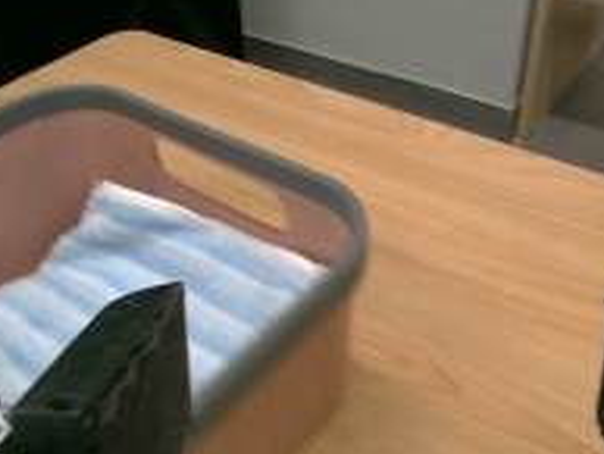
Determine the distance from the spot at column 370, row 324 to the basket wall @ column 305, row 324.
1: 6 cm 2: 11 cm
2

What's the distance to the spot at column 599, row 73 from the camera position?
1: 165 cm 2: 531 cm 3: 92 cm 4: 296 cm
1

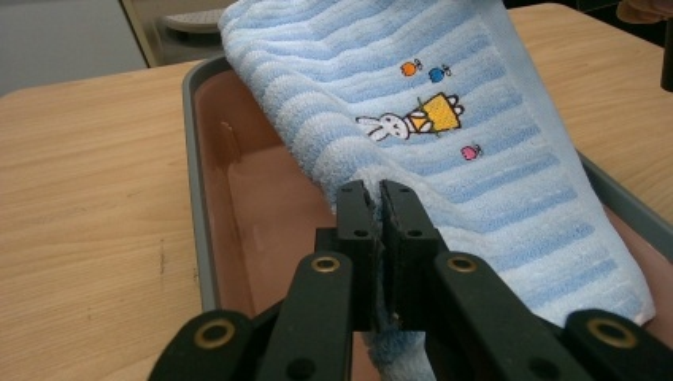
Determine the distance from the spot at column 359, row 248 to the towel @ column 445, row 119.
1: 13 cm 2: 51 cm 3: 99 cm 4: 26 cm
1

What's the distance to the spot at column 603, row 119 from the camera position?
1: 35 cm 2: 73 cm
1

